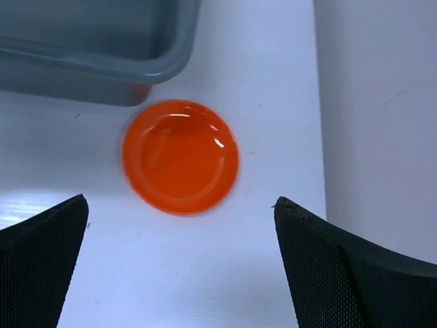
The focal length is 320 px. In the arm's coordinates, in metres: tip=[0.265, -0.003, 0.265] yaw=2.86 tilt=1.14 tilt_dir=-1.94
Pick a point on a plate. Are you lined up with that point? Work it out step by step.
Plate: pixel (181, 157)
Going straight down, the gripper lands at: (147, 231)
Gap right in the picture: about 0.040 m
Gap up in the picture: about 0.094 m
Picture right, in the arm's axes = (cos(yaw), sin(yaw)) = (cos(2.86), sin(2.86)) = (-0.961, 0.278)
Picture up, in the arm's axes = (-sin(yaw), cos(yaw)) = (-0.278, -0.961)
Move = gap right * picture right + gap up * picture up = 0.040 * (-0.961, 0.278) + 0.094 * (-0.278, -0.961) = (-0.065, -0.079) m
New position = tip + move = (0.265, -0.003) + (-0.065, -0.079) = (0.200, -0.082) m
Distance to move = sqrt((-0.065)^2 + (-0.079)^2) = 0.102 m
Lined up (within 0.02 m)? 0.102 >= 0.02, so no
